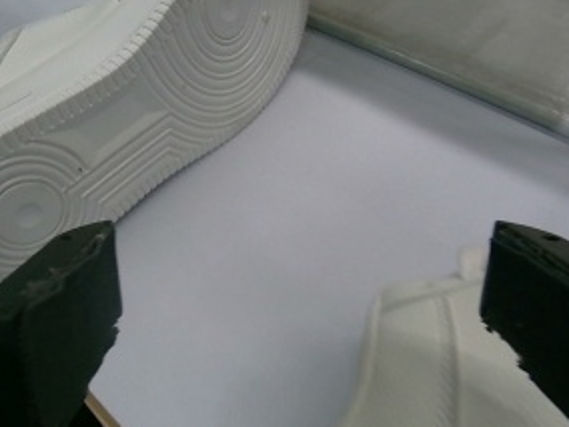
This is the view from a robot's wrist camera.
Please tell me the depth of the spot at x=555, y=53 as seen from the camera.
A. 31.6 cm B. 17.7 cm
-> A
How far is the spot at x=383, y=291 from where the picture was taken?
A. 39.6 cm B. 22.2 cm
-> B
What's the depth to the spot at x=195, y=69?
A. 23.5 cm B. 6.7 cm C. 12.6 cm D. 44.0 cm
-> A
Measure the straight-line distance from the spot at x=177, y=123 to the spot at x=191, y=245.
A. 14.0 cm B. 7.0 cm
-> B
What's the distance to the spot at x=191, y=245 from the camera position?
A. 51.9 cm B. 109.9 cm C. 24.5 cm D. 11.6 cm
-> C
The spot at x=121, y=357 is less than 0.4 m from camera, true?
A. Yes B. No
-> A
